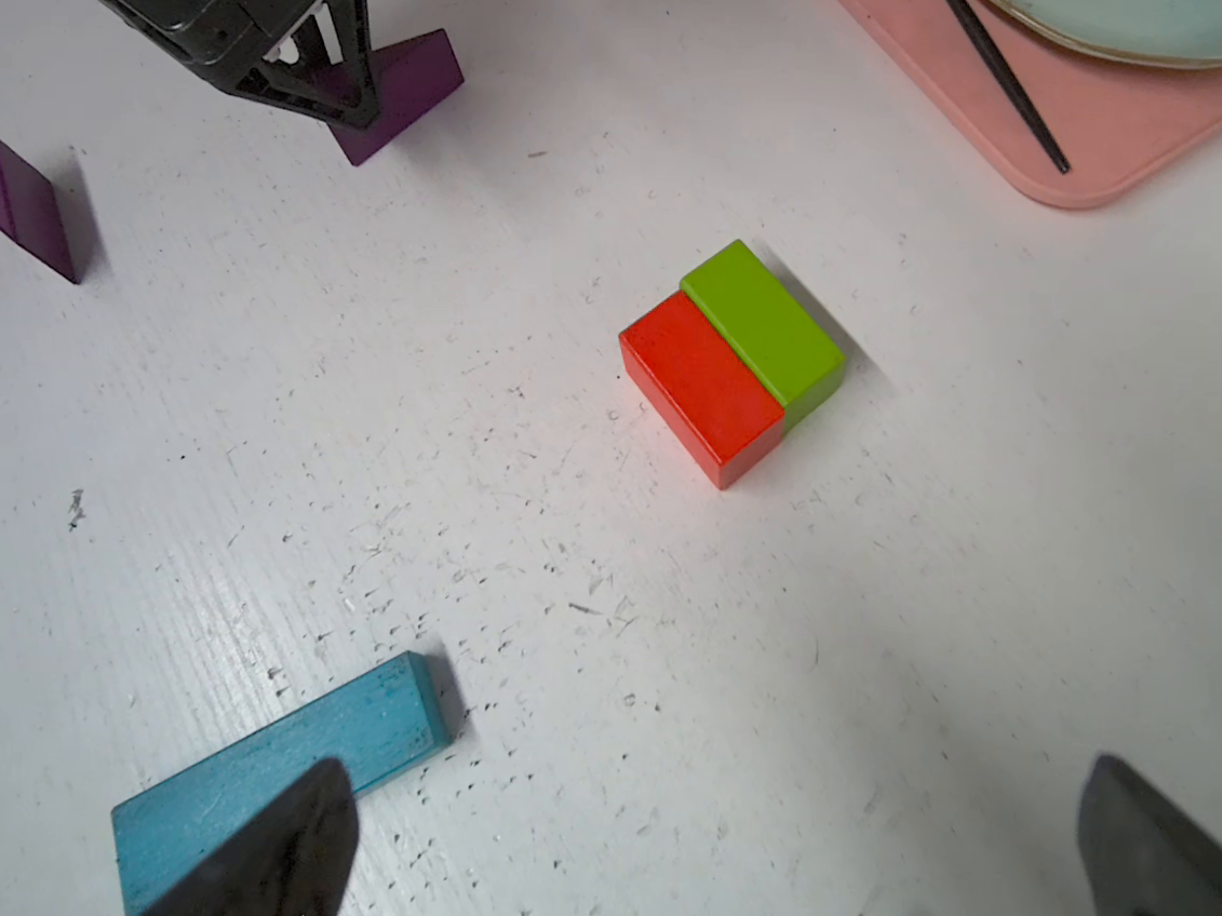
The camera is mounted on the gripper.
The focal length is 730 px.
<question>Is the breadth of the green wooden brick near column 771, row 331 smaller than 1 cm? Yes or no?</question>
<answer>no</answer>
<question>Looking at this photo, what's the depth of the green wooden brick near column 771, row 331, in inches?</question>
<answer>10.2 in</answer>
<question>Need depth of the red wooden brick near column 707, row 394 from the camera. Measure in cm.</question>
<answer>25.0 cm</answer>
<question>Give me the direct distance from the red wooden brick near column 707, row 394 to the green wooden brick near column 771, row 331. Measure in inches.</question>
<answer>1.3 in</answer>
